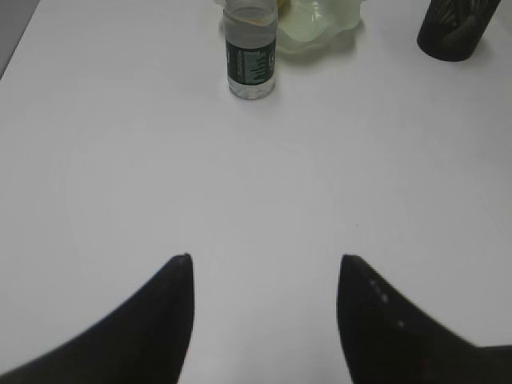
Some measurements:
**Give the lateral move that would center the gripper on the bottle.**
1 centimeter to the left

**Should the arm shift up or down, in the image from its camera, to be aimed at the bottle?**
Up

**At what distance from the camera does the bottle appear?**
41 centimeters

